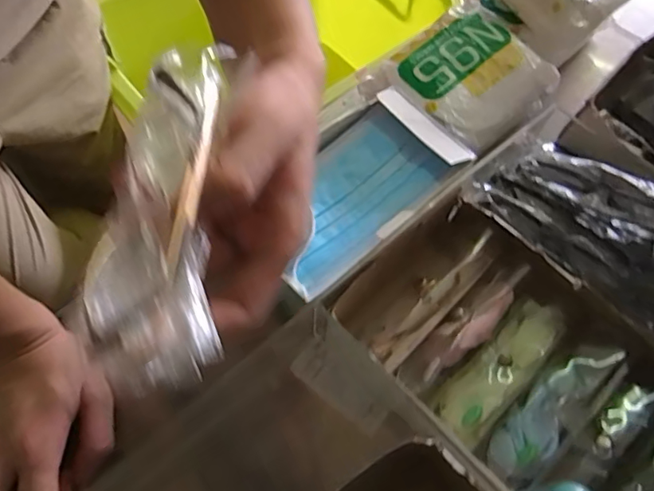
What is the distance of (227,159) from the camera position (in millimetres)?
209

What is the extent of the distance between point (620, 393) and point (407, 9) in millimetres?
738

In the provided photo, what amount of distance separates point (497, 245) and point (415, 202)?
0.083 m

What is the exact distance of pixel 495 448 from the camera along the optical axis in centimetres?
36.4

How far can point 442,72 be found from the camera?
460 mm

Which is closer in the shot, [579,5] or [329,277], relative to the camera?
[329,277]

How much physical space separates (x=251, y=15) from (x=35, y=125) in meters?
0.368

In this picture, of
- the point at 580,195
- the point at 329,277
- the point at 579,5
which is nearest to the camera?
the point at 329,277

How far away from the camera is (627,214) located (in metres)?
0.413

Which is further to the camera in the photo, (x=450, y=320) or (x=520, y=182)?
(x=520, y=182)

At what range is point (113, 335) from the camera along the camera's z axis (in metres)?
0.180

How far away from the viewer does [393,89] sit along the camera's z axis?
0.440 meters

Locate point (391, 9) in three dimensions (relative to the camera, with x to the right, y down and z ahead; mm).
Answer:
(114, -417, 930)

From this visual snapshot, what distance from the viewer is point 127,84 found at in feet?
2.350

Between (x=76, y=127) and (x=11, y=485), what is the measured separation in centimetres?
44.7

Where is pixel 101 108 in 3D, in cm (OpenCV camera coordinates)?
(-29.4, -17.8, 67.9)

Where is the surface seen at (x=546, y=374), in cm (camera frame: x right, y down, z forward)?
(16.5, 9.7, 39.0)

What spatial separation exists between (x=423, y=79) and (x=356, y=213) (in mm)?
140

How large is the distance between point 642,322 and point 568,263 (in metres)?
0.066

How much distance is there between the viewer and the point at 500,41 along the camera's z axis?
1.549 ft

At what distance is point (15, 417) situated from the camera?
13.31 inches

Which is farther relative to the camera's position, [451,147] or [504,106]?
[504,106]

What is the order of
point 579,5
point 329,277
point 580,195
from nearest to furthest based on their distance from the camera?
point 329,277 < point 580,195 < point 579,5
